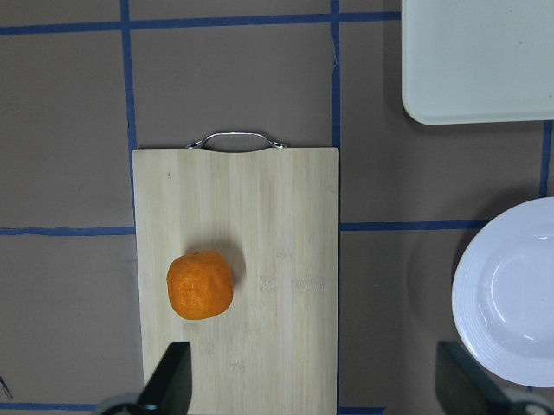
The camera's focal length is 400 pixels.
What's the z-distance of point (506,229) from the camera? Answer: It's roughly 44.3 centimetres from the lens.
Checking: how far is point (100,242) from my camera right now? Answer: Maybe 50.2 centimetres.
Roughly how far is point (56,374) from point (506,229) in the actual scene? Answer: ~58.5 centimetres
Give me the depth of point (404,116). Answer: It's 46.3 centimetres away.
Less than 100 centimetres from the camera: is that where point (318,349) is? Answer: yes
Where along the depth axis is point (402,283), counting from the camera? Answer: Roughly 48.7 centimetres from the viewpoint.
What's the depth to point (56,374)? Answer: Maybe 52.8 centimetres.
